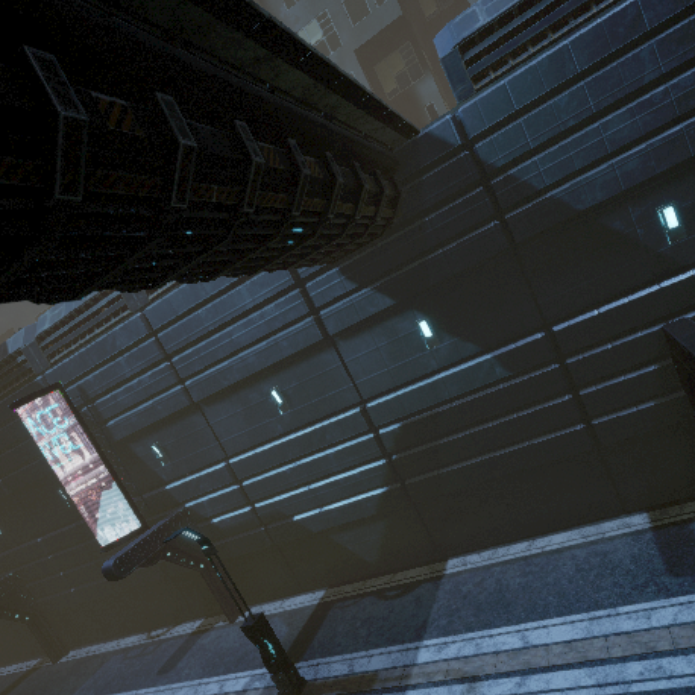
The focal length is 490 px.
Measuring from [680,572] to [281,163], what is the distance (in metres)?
11.8

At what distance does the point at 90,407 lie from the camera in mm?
19797

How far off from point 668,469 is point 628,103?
9.25m

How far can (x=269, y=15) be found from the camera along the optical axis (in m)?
6.51

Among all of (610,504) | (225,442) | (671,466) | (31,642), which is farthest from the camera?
(31,642)

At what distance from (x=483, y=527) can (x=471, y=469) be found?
2.16 meters

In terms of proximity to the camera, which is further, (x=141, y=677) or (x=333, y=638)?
(x=141, y=677)

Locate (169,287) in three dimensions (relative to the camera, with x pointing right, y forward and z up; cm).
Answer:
(-595, 1756, 193)

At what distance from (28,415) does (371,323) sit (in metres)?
15.0

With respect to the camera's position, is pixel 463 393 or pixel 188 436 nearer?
pixel 463 393

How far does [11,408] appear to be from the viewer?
19.5m

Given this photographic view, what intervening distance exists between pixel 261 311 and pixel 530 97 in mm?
9443

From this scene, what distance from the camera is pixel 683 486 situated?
1215cm

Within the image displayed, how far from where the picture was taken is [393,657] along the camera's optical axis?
12.1 m

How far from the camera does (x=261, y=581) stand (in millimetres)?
18891

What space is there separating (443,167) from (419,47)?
1818 cm

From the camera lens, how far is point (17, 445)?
2236 centimetres

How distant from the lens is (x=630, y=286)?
1178 centimetres

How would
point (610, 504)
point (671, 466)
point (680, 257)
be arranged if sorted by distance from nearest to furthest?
point (680, 257) → point (671, 466) → point (610, 504)

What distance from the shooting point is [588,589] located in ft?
35.7

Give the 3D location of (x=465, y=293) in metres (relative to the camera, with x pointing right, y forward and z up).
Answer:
(3.32, 13.45, 1.46)

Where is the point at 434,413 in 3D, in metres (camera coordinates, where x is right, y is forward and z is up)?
(2.68, 14.32, -2.03)

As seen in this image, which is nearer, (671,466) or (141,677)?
(671,466)
